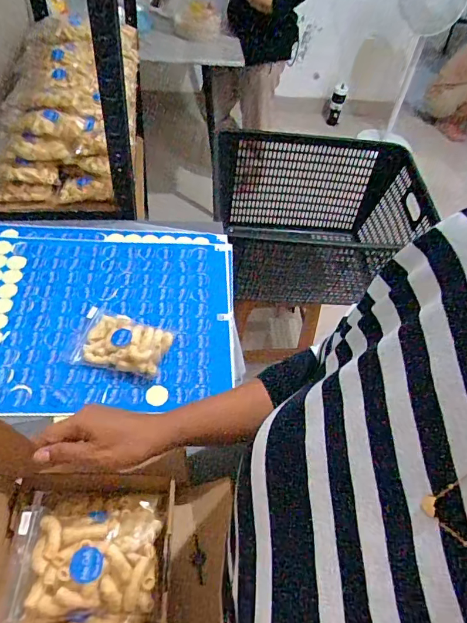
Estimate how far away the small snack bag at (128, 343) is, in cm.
62.4
